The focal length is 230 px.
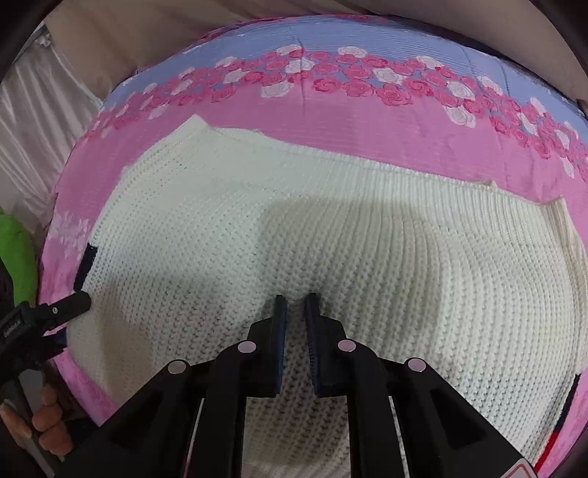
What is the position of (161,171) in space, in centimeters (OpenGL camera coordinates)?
(-10.9, 6.2, -15.6)

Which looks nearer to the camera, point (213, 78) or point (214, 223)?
point (214, 223)

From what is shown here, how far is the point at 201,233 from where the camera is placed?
0.134 metres

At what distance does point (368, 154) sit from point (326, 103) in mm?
73

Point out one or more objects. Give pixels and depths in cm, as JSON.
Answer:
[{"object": "sweater", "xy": [330, 257], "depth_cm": 11.7}]

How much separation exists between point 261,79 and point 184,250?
8.54 inches

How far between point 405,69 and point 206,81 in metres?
0.267

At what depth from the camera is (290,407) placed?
91mm

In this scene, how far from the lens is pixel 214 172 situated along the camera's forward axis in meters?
0.157

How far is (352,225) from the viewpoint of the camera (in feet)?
0.408

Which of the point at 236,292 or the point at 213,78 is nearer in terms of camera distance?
the point at 236,292

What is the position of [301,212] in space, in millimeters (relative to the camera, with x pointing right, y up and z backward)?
(4, 21, -134)

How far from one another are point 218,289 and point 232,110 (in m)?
0.190

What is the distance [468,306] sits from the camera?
0.092 meters

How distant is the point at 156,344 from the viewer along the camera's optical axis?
0.119 m

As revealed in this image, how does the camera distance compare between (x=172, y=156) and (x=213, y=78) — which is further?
(x=213, y=78)

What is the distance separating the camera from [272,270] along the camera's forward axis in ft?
0.399

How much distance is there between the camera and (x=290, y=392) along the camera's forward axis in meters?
0.094
